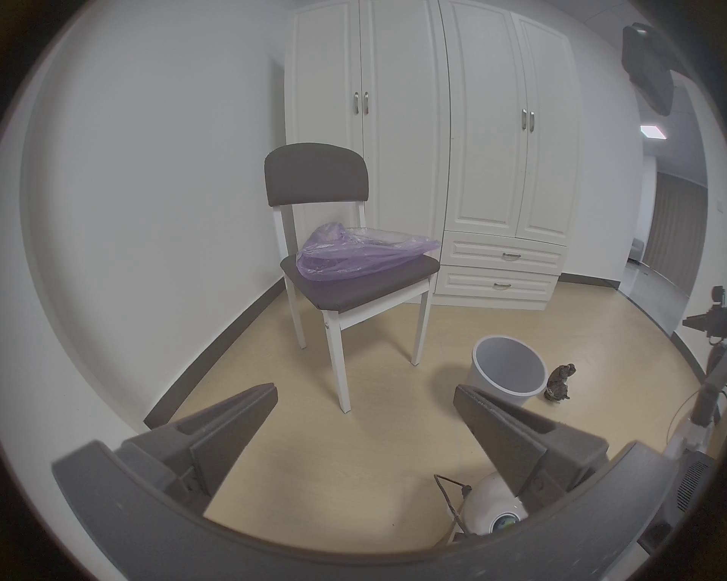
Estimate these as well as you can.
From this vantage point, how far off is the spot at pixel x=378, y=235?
That's 0.639 m.
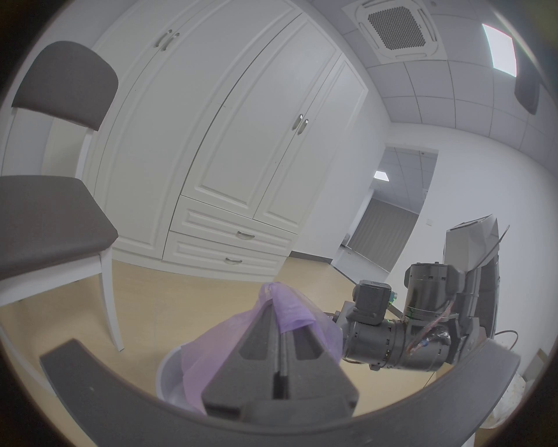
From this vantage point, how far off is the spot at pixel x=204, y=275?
That's 0.833 m.
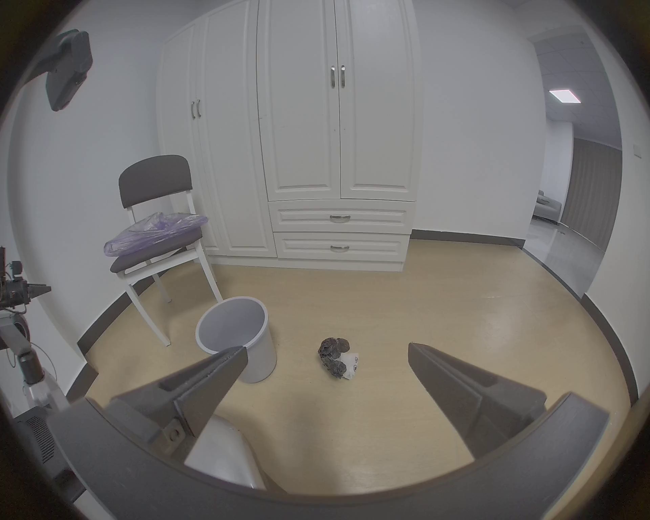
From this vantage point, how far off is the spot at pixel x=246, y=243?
That's 1.082 m.
